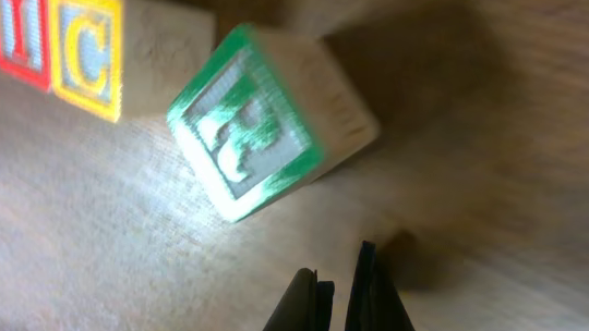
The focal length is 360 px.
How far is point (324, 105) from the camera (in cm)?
7.5
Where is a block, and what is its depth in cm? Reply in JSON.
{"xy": [269, 118], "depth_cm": 6.8}
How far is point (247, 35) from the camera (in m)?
0.07
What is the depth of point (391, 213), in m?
0.09
